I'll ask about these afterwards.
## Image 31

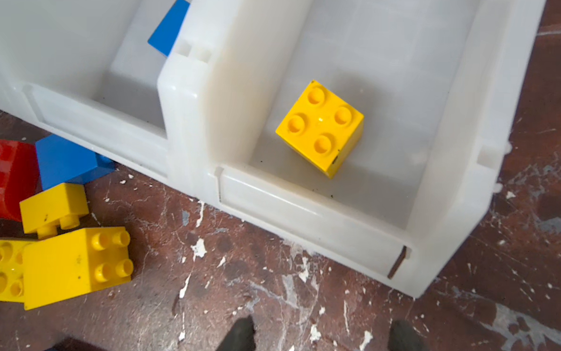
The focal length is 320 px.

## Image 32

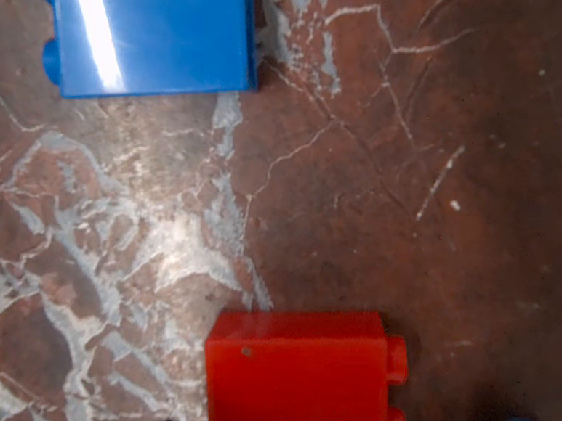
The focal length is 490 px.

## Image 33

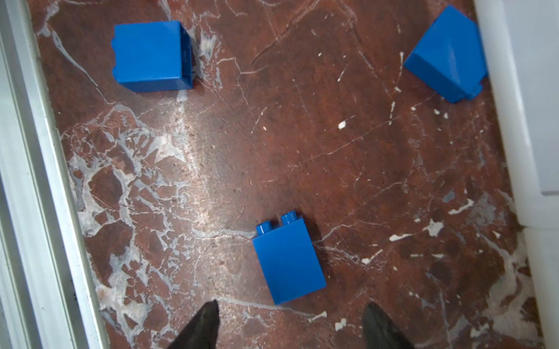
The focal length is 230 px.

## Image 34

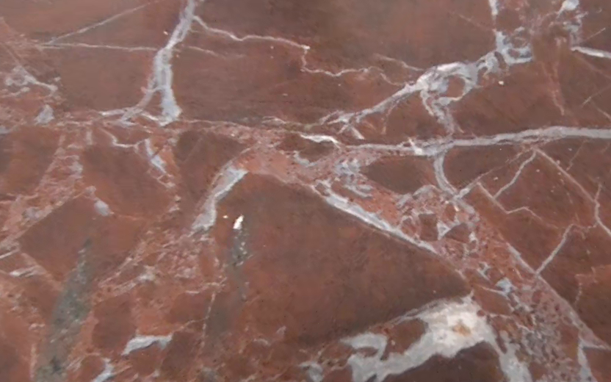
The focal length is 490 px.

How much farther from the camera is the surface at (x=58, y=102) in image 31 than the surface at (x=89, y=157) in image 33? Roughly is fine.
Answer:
33 millimeters
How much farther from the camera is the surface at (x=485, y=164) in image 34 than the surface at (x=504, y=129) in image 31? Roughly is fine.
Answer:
101 millimeters
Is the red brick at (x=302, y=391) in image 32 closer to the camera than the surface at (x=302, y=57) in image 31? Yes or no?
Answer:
Yes
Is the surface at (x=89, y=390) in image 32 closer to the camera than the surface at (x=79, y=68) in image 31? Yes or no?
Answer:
Yes
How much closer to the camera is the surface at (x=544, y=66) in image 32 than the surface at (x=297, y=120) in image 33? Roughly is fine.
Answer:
42 millimeters
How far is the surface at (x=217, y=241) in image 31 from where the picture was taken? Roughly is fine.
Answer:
205 millimeters
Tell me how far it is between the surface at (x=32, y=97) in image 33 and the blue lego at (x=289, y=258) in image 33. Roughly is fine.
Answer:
192 millimeters
